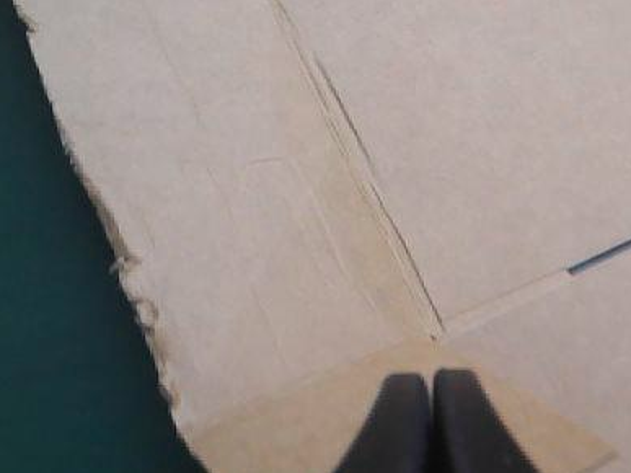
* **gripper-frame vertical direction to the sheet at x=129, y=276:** down
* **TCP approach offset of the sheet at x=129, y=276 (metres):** 0.17
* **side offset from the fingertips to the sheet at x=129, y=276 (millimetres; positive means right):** -106
